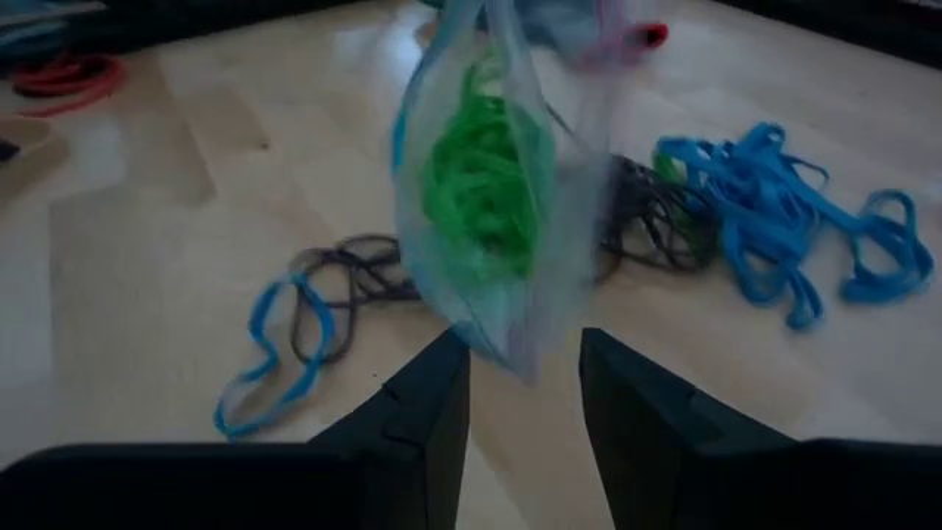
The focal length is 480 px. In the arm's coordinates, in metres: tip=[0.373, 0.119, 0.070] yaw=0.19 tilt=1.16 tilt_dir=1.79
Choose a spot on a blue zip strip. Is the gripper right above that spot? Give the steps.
Blue zip strip: at (776, 212)
Spot straight below the gripper: (520, 481)
Gap right in the picture ≈ 0.130 m
Gap up in the picture ≈ 0.115 m
Picture right, in the arm's axes = (cos(yaw), sin(yaw)) = (cos(0.19), sin(0.19)) = (0.982, 0.189)
Picture up, in the arm's axes = (-sin(yaw), cos(yaw)) = (-0.189, 0.982)
Move = gap right · picture right + gap up · picture up = 0.130 · (0.982, 0.189) + 0.115 · (-0.189, 0.982) = (0.106, 0.138) m
Goal = tip + move = (0.373, 0.119) + (0.106, 0.138) = (0.479, 0.257) m
Distance to move = √(0.106² + 0.138²) = 0.174 m
Lined up (within 0.02 m)? 0.174 ≥ 0.02, so no
